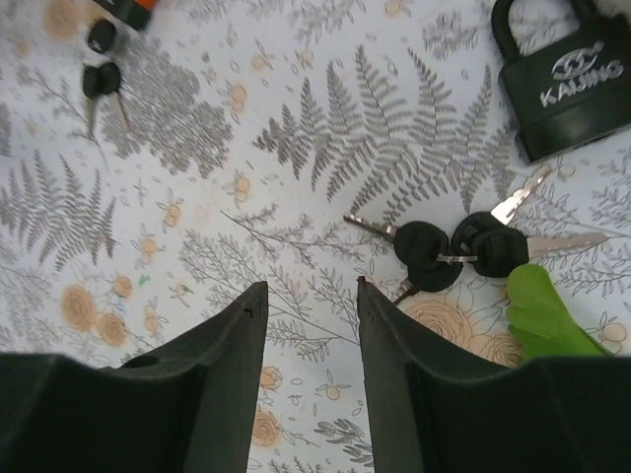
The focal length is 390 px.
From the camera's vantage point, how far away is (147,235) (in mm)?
294

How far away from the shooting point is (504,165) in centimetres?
20.5

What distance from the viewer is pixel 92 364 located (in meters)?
0.328

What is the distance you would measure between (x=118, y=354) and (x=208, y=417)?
292 millimetres

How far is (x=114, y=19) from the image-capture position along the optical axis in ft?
0.940

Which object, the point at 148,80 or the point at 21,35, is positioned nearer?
the point at 148,80

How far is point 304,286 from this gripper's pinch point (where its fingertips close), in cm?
10.4

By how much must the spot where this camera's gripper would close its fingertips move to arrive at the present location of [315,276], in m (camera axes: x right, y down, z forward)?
(0.001, 0.004, 0.099)

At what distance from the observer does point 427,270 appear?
215mm

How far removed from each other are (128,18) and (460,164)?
239 mm

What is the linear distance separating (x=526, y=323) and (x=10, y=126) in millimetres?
423

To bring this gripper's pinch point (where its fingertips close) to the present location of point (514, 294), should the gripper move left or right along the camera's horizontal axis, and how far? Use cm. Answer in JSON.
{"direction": "right", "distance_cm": 9.0}

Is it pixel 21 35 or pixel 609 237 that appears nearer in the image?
pixel 609 237

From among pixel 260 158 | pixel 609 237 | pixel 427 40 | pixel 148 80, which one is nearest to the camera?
pixel 609 237

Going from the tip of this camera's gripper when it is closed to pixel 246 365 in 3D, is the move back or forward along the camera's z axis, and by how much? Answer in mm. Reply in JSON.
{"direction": "back", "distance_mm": 46}

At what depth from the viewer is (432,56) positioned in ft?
0.698

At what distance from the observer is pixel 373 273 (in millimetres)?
235

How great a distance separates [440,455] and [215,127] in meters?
0.250

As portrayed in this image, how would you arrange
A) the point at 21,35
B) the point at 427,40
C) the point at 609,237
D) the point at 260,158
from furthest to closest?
1. the point at 21,35
2. the point at 260,158
3. the point at 427,40
4. the point at 609,237

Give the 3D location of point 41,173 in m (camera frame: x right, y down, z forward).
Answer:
(-0.235, -0.057, 0.329)

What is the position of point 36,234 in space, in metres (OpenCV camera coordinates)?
(-0.246, -0.006, 0.337)

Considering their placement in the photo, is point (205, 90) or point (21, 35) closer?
point (205, 90)

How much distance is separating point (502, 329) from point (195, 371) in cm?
19.3

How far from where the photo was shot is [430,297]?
225mm

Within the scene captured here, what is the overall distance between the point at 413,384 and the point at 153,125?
280 millimetres

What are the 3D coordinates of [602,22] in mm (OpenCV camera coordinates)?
(124, -95, 166)

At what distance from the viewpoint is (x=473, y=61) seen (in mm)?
206
